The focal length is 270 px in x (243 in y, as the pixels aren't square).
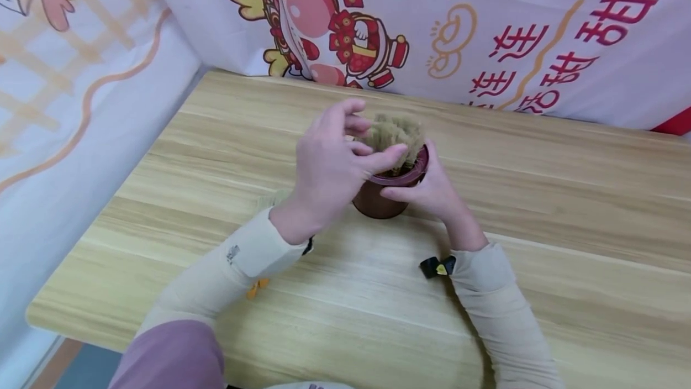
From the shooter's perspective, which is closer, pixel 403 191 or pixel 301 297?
pixel 403 191

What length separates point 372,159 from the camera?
0.238 m

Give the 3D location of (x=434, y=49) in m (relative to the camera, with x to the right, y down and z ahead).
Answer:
(0.151, -0.273, 0.446)

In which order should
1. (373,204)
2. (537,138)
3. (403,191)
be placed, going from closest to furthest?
(403,191), (373,204), (537,138)

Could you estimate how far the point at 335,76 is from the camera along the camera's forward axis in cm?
56.7

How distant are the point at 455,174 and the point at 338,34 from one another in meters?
0.357

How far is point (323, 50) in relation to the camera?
512 mm

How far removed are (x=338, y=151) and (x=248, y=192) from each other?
299mm

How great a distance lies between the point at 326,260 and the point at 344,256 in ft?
0.094

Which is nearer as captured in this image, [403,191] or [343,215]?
[403,191]

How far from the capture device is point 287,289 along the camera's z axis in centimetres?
39.4

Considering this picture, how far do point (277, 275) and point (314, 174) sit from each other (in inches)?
9.91

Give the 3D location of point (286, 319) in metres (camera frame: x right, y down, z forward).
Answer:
(-0.083, 0.195, 0.375)

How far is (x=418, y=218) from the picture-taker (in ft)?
1.454

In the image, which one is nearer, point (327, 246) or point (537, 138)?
point (327, 246)

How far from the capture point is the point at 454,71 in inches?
18.52

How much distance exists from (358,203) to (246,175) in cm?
21.5

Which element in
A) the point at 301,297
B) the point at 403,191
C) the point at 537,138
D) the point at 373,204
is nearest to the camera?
the point at 403,191

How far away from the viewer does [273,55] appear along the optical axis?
0.600m

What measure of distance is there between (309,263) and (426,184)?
22.2 cm

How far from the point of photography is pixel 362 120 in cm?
26.5

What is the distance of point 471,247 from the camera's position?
32.1 centimetres

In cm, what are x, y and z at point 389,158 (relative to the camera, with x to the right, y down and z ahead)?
(4.0, -3.6, 24.0)
